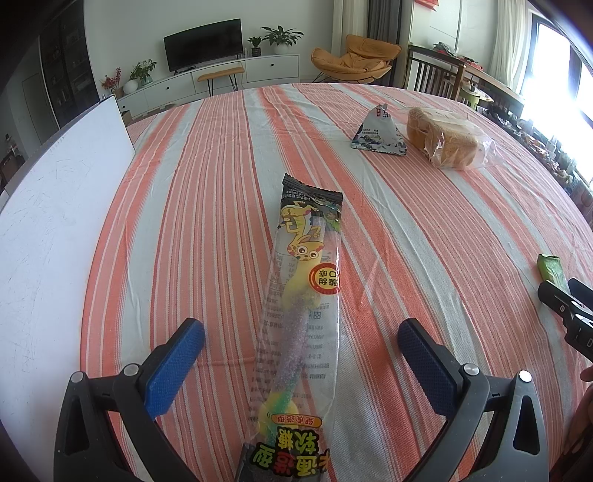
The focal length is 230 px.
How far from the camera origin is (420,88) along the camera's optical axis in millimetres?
1545

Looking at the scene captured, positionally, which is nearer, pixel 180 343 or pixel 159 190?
pixel 180 343

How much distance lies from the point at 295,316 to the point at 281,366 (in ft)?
0.081

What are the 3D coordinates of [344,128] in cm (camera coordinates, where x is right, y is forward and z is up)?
(5.5, 24.7, 15.5)

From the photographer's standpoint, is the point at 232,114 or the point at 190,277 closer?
the point at 190,277

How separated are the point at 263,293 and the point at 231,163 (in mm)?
141

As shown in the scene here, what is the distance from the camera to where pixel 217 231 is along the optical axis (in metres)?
0.150

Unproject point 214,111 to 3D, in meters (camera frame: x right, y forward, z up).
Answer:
(-0.141, 0.303, 0.234)

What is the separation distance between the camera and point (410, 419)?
8.1 centimetres

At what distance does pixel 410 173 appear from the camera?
0.635ft

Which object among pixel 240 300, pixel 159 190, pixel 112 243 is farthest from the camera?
pixel 159 190

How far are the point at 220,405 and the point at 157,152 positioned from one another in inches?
11.39

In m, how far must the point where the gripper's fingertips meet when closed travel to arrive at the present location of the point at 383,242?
0.071

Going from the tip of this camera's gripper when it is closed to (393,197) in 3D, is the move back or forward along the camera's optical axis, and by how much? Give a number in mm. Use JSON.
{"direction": "forward", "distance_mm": 41}

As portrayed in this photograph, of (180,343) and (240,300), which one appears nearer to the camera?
(180,343)

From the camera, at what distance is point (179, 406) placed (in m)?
0.085

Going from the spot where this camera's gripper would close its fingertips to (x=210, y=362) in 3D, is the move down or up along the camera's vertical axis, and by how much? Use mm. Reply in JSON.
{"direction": "down", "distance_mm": 20}

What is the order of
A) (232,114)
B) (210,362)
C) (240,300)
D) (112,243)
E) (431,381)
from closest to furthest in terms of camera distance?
(431,381) < (210,362) < (240,300) < (112,243) < (232,114)

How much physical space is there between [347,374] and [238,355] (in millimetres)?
54

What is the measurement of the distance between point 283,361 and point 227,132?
264 mm

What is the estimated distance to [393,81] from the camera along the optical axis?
5.944ft

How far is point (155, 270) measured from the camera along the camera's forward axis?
0.132m

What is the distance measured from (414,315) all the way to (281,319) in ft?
0.244

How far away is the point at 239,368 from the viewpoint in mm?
100

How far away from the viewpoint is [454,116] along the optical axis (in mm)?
194

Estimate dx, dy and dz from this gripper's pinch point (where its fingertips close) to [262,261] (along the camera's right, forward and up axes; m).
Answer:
(-0.022, 0.006, 0.031)

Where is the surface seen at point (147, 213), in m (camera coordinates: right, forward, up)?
(-0.133, 0.165, 0.036)
